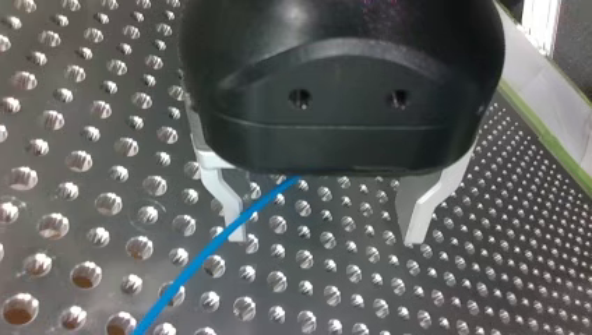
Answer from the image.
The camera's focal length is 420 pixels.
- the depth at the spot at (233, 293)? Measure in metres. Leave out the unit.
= 0.220
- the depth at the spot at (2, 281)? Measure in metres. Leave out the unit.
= 0.174
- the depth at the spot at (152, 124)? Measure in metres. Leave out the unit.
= 0.249
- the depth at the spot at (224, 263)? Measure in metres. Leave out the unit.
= 0.227
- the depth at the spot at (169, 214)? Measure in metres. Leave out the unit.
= 0.226
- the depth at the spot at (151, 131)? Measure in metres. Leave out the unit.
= 0.246
